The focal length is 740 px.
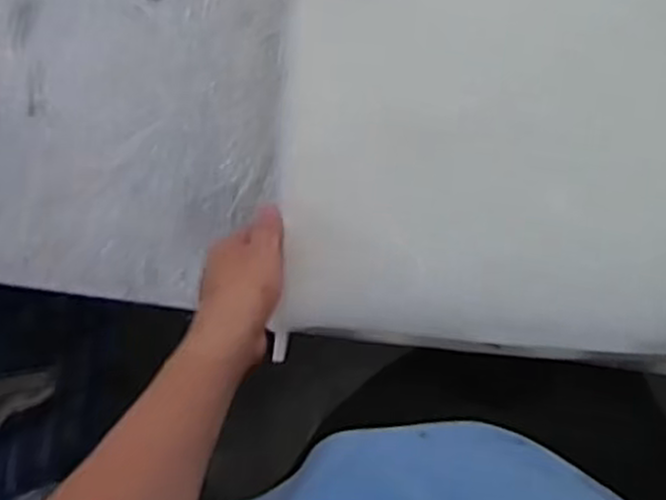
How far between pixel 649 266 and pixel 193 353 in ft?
1.305

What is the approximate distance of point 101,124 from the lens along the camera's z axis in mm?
795

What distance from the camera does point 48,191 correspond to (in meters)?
0.820

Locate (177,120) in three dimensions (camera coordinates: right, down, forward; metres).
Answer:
(-0.150, -0.134, 0.780)

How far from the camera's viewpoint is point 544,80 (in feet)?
2.115

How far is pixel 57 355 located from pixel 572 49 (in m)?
1.015

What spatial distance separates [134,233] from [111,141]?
0.095 m

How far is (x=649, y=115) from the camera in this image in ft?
2.045

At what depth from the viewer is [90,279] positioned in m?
0.824

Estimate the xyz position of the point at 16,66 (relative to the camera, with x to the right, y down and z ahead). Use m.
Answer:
(-0.307, -0.188, 0.802)

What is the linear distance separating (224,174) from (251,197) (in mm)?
35

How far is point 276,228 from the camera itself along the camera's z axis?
2.233 ft

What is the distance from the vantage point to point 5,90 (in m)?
0.809

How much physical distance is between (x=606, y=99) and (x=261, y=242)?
328 millimetres

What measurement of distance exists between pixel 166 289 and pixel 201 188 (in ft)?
0.351

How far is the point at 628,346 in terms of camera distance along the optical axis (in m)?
0.676

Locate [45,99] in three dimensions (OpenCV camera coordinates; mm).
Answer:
(-279, -156, 804)

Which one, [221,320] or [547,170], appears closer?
[221,320]

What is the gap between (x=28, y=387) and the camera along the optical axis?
122.3cm
